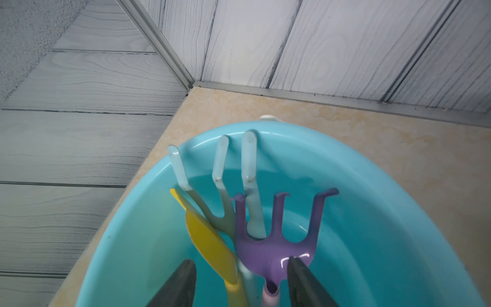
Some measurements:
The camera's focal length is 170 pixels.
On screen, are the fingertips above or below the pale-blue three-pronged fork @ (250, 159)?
In the 2D image, the fingertips are below the pale-blue three-pronged fork @ (250, 159).

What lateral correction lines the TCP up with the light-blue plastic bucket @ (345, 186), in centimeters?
Best guess: 6.4 centimeters right.

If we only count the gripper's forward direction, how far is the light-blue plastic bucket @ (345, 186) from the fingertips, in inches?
The light-blue plastic bucket @ (345, 186) is 1.1 inches ahead.

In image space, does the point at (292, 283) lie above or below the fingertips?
In the image, the point at (292, 283) is below the fingertips.

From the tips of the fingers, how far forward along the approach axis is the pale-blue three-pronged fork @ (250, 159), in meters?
0.043 meters or so.

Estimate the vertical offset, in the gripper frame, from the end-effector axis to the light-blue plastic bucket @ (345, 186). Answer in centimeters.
The gripper's vertical error to the light-blue plastic bucket @ (345, 186), expressed in its own frame, is 2.7 centimeters up.

